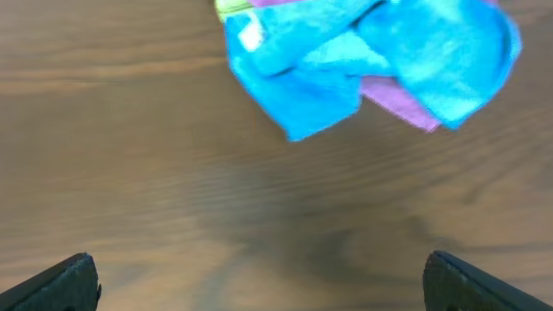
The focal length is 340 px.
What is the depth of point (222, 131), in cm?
30.4
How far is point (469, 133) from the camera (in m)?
0.304
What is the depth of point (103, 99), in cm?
31.9
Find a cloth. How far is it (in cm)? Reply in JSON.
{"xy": [449, 61], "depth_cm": 31.5}
